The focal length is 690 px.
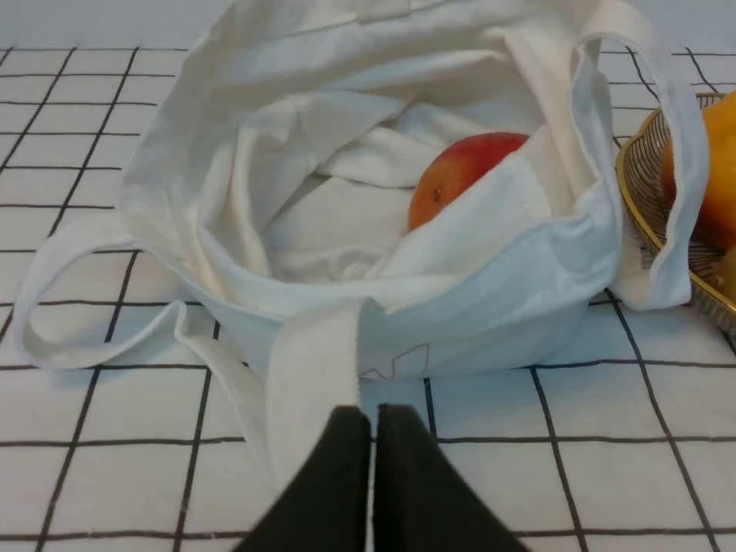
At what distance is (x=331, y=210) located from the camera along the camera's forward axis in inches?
14.38

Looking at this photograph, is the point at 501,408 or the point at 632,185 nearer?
the point at 501,408

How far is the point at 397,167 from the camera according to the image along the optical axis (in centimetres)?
36.6

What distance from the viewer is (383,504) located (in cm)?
9.8

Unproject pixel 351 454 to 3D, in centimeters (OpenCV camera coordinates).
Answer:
(-0.2, 2.5, 9.5)

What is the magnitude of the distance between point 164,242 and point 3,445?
9.7cm

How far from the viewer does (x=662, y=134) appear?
1.320 feet

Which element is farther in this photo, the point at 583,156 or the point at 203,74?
the point at 203,74

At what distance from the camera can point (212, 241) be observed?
0.247 meters

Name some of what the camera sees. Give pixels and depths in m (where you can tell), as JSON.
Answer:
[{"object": "red apple", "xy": [461, 175]}, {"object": "off-white cloth bag", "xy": [357, 207], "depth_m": 0.367}, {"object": "ribbed glass plate", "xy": [640, 191]}]

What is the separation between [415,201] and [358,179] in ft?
0.237

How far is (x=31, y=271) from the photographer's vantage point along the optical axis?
0.828 feet

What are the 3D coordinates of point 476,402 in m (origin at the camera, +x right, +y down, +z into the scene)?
(0.045, 0.052, 0.285)

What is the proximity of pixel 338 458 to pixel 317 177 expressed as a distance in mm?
306

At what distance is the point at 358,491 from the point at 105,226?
8.09 inches

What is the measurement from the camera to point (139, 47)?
527 millimetres

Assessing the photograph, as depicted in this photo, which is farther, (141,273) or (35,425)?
(141,273)

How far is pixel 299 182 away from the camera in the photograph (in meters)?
0.370
